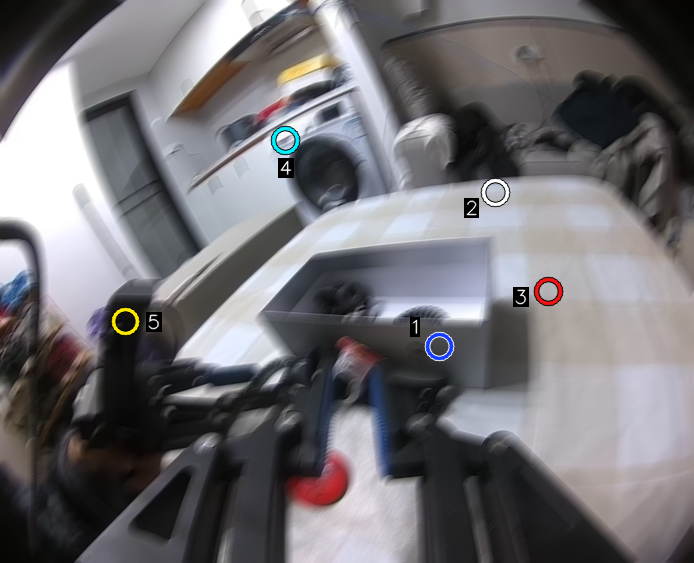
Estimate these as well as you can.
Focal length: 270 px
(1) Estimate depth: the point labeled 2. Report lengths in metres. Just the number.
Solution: 0.415
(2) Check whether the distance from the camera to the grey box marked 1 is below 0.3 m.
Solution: yes
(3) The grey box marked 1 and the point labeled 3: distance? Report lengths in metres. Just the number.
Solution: 0.144
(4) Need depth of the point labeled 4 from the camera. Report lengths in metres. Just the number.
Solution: 1.293
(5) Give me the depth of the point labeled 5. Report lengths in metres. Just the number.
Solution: 0.115
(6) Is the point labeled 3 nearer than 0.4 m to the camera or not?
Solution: yes
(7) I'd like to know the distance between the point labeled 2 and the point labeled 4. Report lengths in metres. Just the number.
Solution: 1.305
